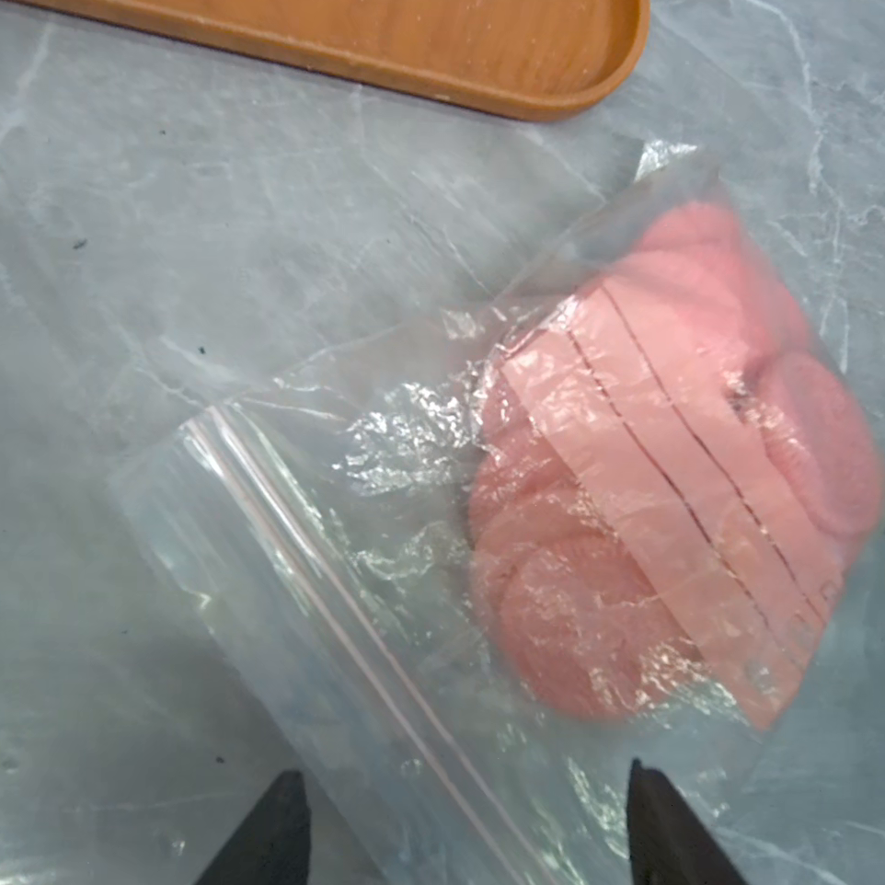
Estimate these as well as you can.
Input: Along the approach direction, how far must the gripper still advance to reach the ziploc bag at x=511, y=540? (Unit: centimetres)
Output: The approach-axis offset between the TCP and the ziploc bag at x=511, y=540 is 4.7 centimetres.
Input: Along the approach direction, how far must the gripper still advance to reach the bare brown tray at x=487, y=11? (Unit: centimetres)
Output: The approach-axis offset between the TCP and the bare brown tray at x=487, y=11 is 14.0 centimetres.
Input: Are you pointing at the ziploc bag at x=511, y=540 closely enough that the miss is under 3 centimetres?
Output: yes
